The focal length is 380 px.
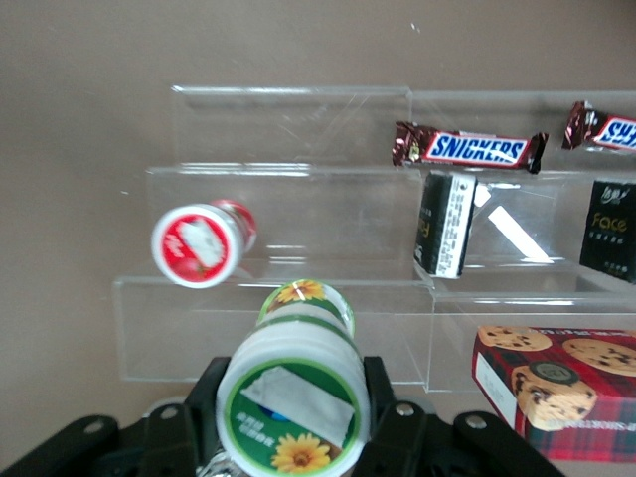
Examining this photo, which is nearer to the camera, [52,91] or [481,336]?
[481,336]

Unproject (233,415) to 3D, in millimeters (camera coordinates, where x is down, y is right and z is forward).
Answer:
(59, -30, 127)

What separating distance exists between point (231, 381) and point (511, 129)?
1.283ft

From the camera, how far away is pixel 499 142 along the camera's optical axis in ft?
1.161

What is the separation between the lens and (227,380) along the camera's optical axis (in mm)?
127

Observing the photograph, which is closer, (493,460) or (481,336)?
(493,460)

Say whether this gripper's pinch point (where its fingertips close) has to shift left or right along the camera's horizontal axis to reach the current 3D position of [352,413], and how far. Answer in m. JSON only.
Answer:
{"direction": "right", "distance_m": 0.020}

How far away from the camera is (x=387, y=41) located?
387 millimetres

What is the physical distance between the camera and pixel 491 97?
15.54 inches

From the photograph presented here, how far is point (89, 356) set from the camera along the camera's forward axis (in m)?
0.446

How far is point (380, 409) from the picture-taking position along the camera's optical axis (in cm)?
11.2

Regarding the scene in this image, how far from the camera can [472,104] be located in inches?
15.59

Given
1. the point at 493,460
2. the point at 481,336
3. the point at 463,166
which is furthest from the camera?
the point at 463,166

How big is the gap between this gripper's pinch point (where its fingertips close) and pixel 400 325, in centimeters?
14.4

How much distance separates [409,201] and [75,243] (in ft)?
1.216

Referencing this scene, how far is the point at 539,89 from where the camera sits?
15.47 inches

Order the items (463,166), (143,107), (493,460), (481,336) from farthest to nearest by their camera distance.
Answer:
(143,107) > (463,166) > (481,336) > (493,460)

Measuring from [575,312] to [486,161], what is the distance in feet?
0.505

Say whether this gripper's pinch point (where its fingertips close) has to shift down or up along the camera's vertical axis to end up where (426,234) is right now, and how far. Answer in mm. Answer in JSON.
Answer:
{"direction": "up", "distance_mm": 57}

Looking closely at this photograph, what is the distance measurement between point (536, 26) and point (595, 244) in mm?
232

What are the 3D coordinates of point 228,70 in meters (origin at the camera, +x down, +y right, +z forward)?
(-0.174, -0.097, 0.393)

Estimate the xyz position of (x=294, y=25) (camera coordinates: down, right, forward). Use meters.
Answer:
(-0.217, -0.028, 0.385)

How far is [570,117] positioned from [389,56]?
0.187m

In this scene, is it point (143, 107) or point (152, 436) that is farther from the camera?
point (143, 107)

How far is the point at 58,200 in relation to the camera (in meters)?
0.416

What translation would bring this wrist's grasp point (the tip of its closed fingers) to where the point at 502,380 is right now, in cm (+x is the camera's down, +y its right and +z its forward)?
(3.2, 11.9, 7.5)

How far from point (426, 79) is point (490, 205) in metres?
0.147
